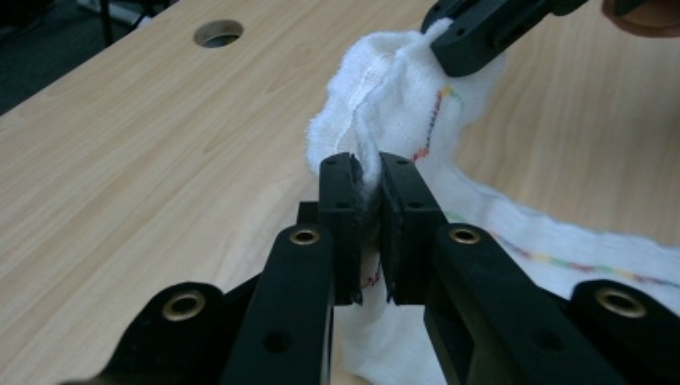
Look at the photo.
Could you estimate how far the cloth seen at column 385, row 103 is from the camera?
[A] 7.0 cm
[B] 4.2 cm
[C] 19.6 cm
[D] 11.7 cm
[D]
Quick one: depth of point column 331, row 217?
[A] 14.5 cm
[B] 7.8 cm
[B]
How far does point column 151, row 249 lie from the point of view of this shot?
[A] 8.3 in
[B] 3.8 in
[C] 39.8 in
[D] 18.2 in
[A]
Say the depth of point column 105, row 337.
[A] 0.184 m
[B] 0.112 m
[A]
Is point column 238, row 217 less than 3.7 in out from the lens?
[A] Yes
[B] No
[B]
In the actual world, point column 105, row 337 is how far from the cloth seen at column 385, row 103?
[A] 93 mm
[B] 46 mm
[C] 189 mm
[C]
